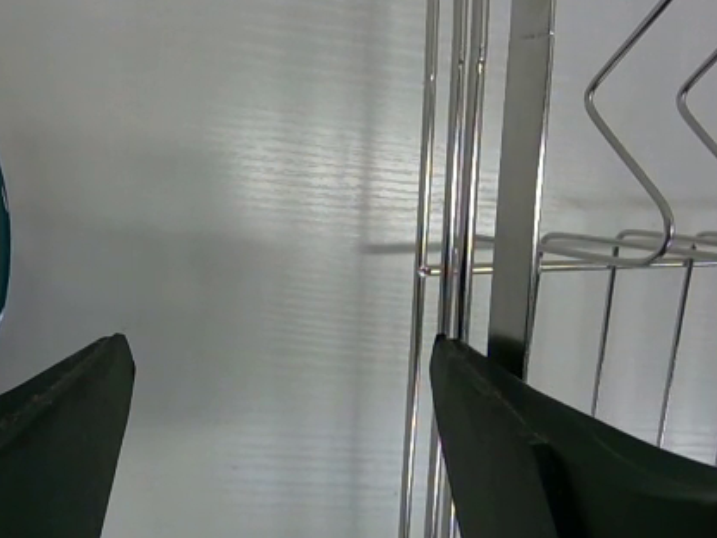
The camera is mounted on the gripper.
Which object lies further away from the lens, point (x=362, y=237) or point (x=459, y=426)?
=> Point (x=362, y=237).
Which object lies further away from the lens, point (x=700, y=359) or point (x=62, y=487)?
=> Point (x=700, y=359).
Which object lies further away from the lens, point (x=119, y=9) or point (x=464, y=438)?
=> Point (x=119, y=9).
Depth of point (x=69, y=242) from the viewer (m)? No need to be exact.
=> Approx. 0.21 metres.
Distance between point (x=119, y=9) and point (x=464, y=438) please
Use m. No need to be exact.
=> Approx. 0.16 metres.
